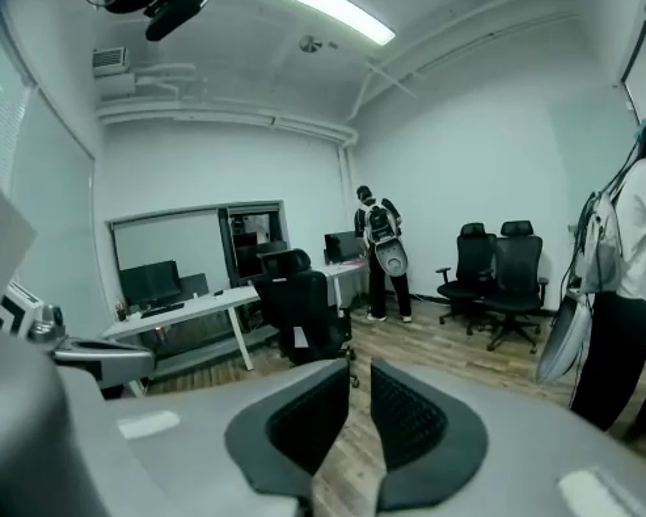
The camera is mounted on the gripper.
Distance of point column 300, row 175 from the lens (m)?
2.940
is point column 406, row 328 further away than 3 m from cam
No.
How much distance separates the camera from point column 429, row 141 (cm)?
222.8
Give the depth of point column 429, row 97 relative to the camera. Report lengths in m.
2.046
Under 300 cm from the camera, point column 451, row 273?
Yes.
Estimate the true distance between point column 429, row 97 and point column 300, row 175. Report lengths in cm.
218.2
